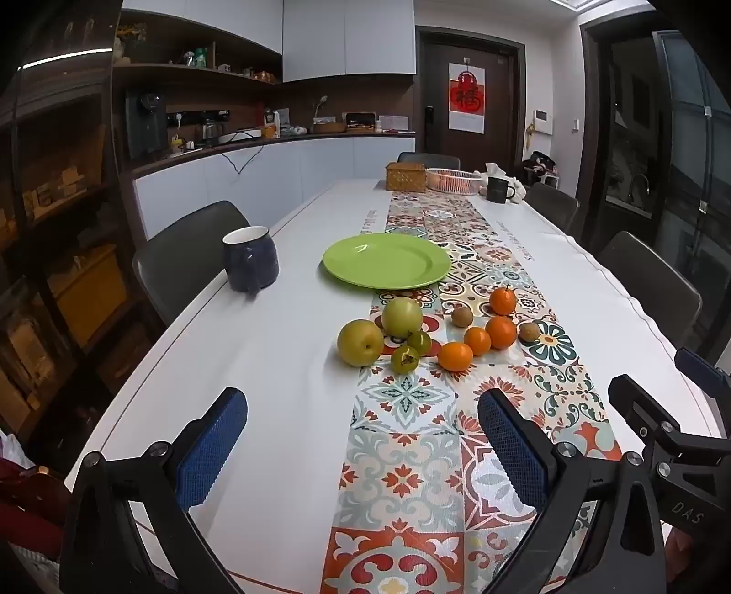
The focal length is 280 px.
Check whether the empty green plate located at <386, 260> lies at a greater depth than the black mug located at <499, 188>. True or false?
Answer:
false
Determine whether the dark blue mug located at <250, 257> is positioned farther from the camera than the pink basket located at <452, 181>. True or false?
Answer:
false
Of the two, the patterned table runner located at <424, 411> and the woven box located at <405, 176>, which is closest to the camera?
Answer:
the patterned table runner
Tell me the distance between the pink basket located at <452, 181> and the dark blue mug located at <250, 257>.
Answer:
0.932 meters
